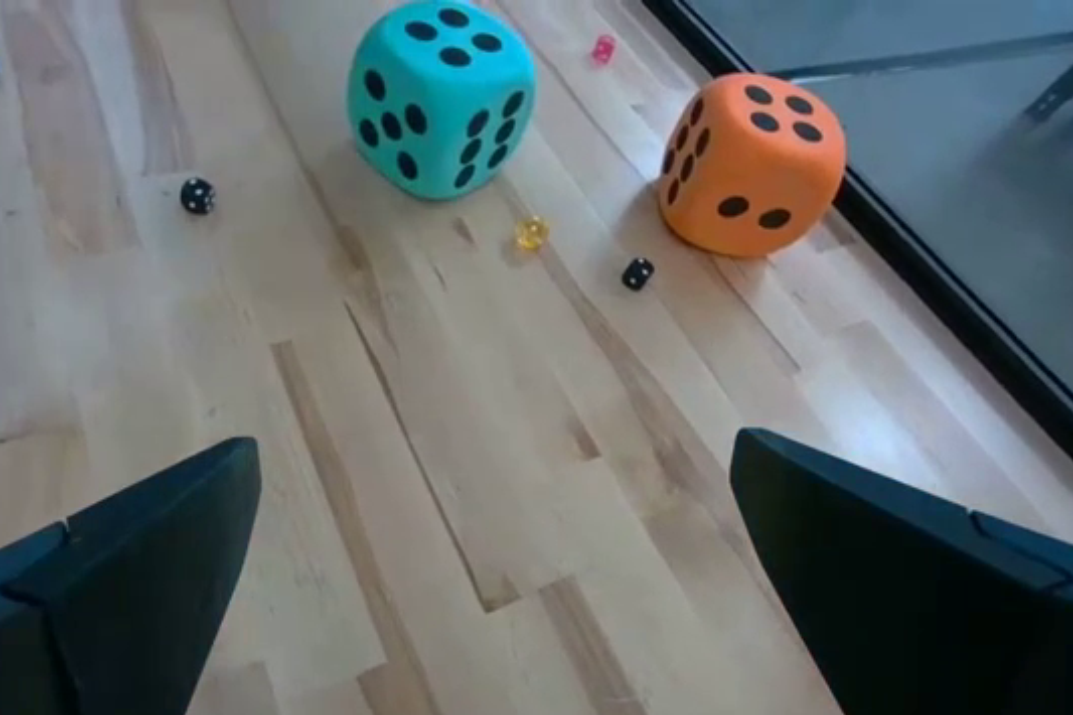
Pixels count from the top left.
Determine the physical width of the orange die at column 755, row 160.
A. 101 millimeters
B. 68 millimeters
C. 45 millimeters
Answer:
A
